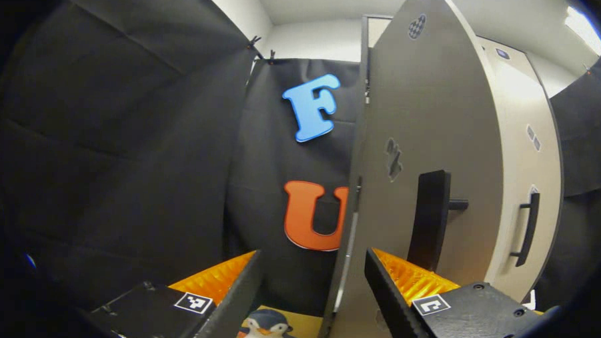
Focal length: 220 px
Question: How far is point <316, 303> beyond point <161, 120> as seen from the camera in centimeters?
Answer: 19.6 cm more distance.

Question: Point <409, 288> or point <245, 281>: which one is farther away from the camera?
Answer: Point <245, 281>.

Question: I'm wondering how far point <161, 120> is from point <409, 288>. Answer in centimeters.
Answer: It's about 68.6 cm.

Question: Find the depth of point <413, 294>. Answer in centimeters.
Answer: Roughly 7.8 cm from the viewpoint.

